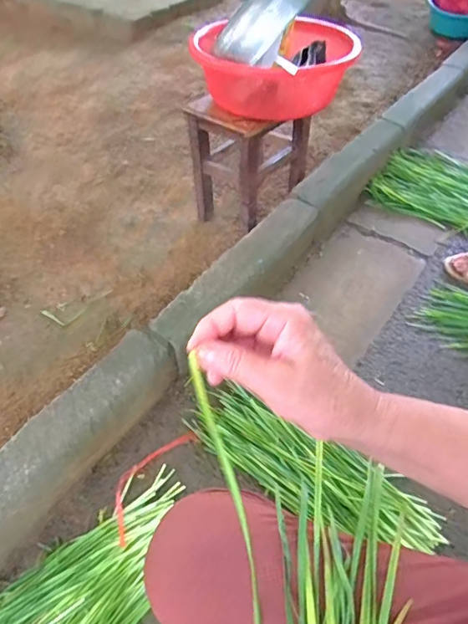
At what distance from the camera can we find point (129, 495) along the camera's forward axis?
2.691ft

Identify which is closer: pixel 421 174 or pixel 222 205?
pixel 222 205

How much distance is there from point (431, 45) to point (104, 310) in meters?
2.054

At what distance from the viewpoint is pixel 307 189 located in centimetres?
120.6

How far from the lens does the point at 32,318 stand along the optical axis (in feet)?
3.534

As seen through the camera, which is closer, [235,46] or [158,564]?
[158,564]

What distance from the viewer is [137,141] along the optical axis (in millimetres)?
1542

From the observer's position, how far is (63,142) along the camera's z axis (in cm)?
161.3

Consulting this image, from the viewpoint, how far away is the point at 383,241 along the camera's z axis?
129.1cm

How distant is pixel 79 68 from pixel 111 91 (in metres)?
0.335

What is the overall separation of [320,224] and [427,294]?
1.037 feet

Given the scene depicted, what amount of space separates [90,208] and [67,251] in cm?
17.5

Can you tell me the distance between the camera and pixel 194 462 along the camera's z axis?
2.881ft

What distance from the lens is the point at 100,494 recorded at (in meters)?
0.837

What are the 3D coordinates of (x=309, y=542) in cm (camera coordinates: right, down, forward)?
(6.0, 18.3, 38.3)

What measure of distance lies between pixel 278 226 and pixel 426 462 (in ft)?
2.636

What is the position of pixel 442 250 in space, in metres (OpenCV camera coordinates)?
(0.560, -0.165, 1.295)

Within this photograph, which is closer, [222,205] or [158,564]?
[158,564]

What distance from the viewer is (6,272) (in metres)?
1.179

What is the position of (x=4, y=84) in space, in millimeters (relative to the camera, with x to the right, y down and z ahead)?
(-943, -936, 1981)

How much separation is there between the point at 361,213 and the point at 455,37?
5.070 ft

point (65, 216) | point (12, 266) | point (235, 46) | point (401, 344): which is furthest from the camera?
point (65, 216)

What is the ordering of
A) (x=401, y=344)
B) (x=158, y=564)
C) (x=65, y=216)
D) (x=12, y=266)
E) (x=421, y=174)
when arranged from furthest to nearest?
(x=421, y=174), (x=65, y=216), (x=12, y=266), (x=401, y=344), (x=158, y=564)
